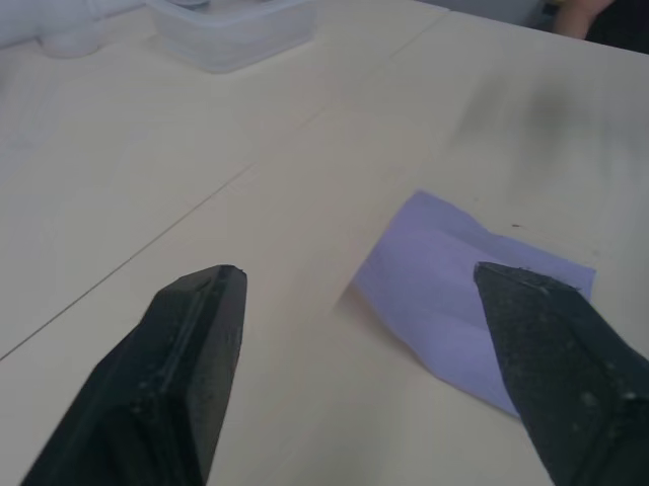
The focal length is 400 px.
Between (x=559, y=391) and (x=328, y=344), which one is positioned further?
(x=328, y=344)

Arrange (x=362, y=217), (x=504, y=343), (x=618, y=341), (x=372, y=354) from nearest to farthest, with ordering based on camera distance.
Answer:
(x=618, y=341), (x=504, y=343), (x=372, y=354), (x=362, y=217)

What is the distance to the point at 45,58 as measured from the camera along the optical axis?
482 millimetres

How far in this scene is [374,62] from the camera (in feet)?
1.719

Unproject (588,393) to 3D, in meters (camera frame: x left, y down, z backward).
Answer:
(-0.040, 0.023, -0.061)

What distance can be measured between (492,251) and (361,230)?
0.310ft

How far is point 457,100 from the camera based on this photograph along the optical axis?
46.2 centimetres

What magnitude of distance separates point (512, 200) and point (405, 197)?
0.094m

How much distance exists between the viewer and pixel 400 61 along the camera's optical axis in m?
0.531

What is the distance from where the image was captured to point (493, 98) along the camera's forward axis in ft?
1.540

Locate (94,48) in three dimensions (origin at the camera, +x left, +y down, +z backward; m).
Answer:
(0.290, -0.245, -0.496)

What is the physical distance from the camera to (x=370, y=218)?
309 millimetres

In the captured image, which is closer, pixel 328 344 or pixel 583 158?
pixel 328 344

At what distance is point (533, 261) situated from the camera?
0.284 meters

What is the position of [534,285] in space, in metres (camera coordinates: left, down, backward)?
(-0.041, 0.008, -0.077)

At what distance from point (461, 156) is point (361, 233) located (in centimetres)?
15.6

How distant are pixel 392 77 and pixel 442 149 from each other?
16.0cm

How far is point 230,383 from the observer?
0.081 meters

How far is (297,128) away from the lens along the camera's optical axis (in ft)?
1.322

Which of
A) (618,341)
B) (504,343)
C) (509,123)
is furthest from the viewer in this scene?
(509,123)

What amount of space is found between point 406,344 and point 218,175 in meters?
0.210

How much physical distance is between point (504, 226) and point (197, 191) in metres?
0.246

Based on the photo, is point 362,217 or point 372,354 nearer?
point 372,354
